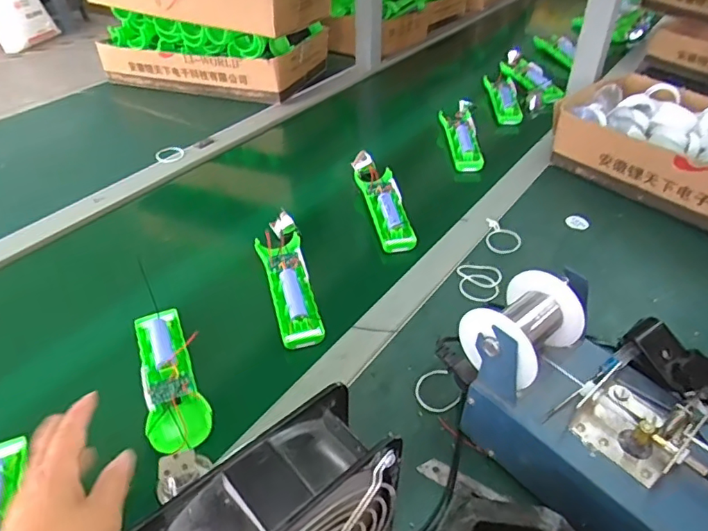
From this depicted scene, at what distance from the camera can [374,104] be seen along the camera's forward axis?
4.085 feet

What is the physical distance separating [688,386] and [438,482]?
0.661 feet

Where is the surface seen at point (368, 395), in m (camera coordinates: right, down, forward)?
(0.014, 0.120, 0.488)

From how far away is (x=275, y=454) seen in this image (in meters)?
0.277

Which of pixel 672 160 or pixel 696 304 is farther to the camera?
pixel 696 304

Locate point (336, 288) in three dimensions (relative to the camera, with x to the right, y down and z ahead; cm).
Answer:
(-4.2, 5.4, 125.9)

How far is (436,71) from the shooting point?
1411 millimetres

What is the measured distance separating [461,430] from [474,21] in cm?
136.5

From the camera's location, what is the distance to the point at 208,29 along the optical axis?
95.2 cm

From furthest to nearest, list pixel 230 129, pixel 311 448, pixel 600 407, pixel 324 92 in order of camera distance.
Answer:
pixel 324 92 → pixel 230 129 → pixel 600 407 → pixel 311 448

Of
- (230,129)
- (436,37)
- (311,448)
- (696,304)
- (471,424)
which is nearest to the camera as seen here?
(311,448)

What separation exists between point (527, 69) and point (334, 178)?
46.9cm

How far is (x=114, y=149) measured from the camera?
3.549 ft

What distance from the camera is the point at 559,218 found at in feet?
2.307

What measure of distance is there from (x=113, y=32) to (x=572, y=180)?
931 millimetres

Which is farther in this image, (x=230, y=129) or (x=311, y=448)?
(x=230, y=129)

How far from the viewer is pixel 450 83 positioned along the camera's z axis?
58.86 inches

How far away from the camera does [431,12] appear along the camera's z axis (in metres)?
1.286

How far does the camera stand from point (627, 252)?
2.299ft

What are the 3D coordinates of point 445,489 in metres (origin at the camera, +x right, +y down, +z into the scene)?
(0.073, 0.178, 0.418)

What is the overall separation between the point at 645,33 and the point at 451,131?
0.839 meters

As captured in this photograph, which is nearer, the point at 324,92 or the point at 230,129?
the point at 230,129

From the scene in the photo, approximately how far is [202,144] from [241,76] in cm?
19.0
